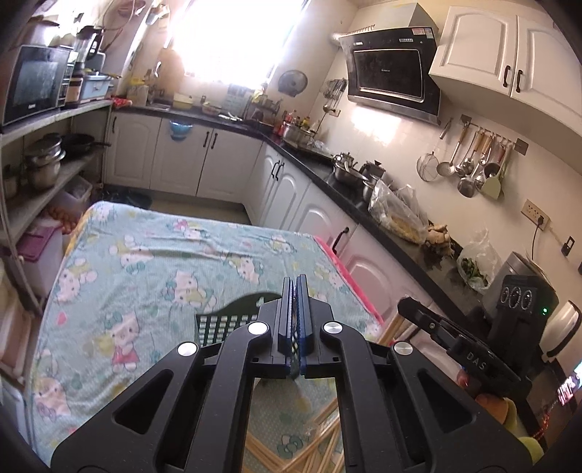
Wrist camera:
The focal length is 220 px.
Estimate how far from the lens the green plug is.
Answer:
I'd need a view that shows the green plug, and this one doesn't.
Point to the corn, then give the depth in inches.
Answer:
I don't see the corn anywhere in the frame.
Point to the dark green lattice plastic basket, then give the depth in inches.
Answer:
(222, 324), 11.1 in
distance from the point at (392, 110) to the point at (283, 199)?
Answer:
Measured point to point, the point at (392, 110) and the point at (283, 199) are 36.8 in apart.
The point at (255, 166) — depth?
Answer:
Relative to the camera, the point at (255, 166) sits at a depth of 69.2 in.
